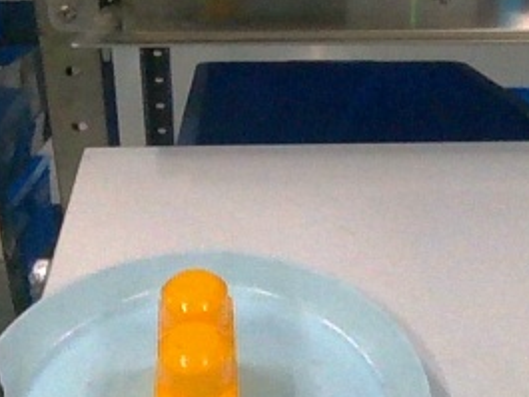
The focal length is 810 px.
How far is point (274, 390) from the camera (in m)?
0.343
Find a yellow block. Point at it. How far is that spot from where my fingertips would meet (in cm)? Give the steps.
Where the fingertips would meet: pixel (321, 383), depth ≈ 10.0 cm
Yellow block: pixel (194, 392), depth ≈ 28.6 cm
Ahead = object depth - fingertip depth = 28.6 - 10.0 = 18.6 cm
Right of the fingertips ≈ -2.9 cm
Down from the fingertips ≈ 4.5 cm
Straight-line distance = √(ahead² + right² + down²) = √(18.6² + (-2.9)² + 4.5²) = 19.4 cm
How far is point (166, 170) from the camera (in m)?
0.518
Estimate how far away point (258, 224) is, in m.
0.465
